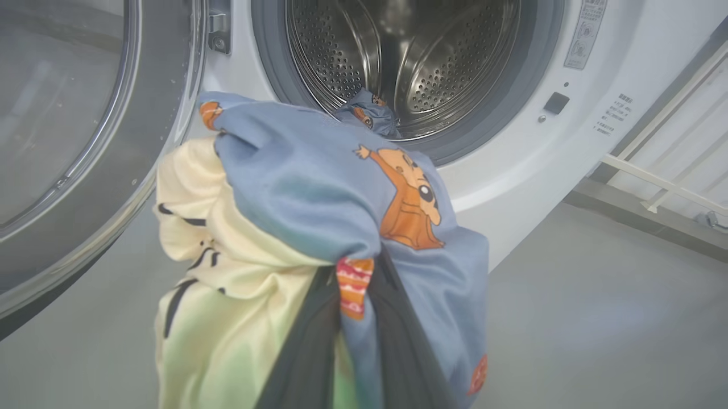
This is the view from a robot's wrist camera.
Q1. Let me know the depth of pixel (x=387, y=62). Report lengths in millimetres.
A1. about 588 mm

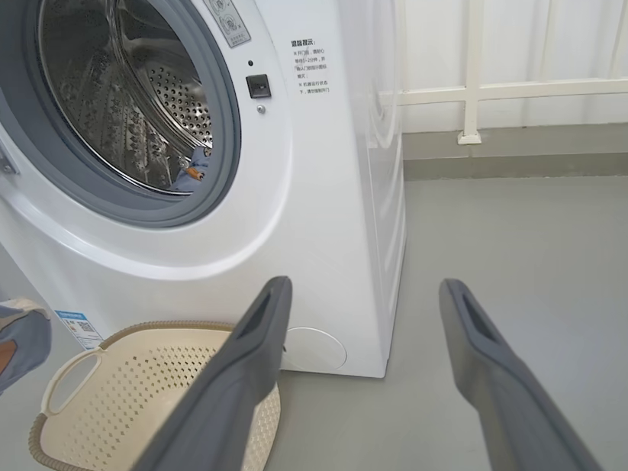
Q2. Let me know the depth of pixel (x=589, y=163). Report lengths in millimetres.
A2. about 914 mm

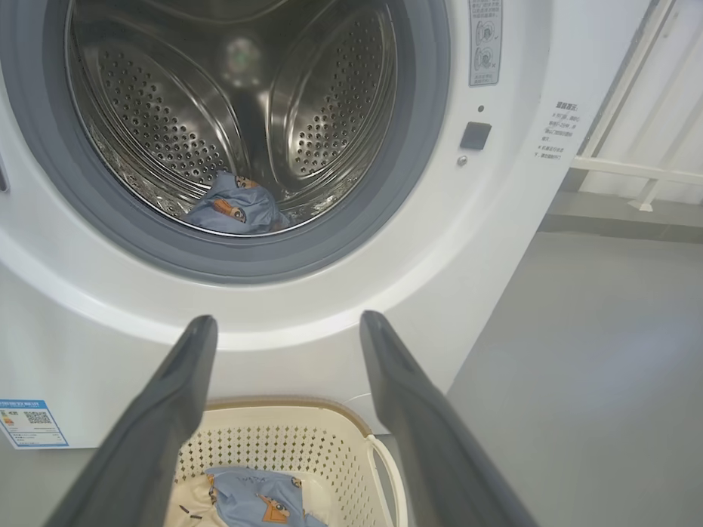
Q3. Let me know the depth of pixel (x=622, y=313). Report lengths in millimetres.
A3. about 998 mm

